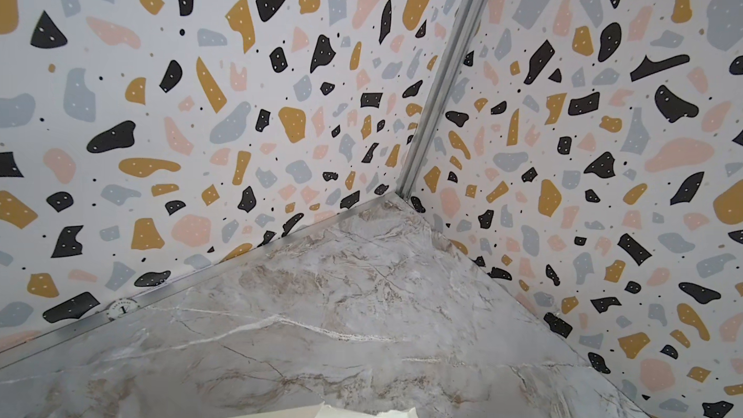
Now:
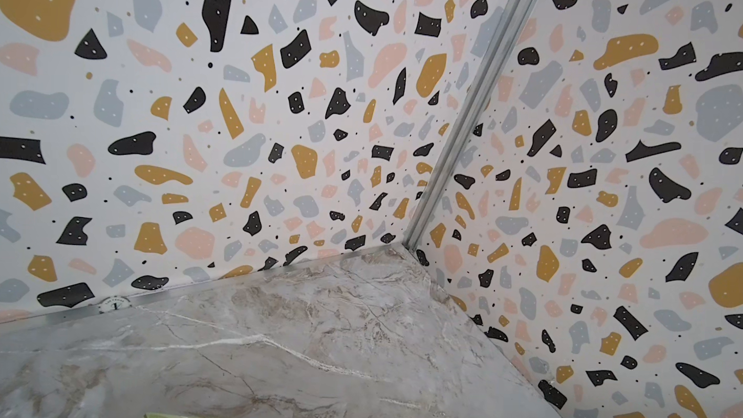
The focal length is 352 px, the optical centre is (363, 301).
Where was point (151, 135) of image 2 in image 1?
[130, 124]
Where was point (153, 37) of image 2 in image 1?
[115, 9]
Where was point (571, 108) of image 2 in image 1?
[570, 25]
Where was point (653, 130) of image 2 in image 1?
[660, 43]
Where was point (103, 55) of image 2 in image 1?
[62, 41]
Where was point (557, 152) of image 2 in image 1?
[556, 77]
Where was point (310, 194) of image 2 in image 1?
[302, 158]
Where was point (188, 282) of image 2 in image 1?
[190, 272]
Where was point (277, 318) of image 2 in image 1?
[288, 295]
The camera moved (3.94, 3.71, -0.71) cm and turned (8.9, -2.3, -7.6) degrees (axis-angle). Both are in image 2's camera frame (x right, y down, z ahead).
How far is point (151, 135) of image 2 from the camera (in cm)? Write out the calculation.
In image 1: (130, 124)
Lens distortion: small, but non-square pixels can throw off triangulation
Depth by eye ≈ 40.4 cm
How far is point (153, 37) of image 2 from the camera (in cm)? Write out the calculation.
In image 1: (115, 9)
Lens distortion: small, but non-square pixels can throw off triangulation
Depth by eye ≈ 34.8 cm
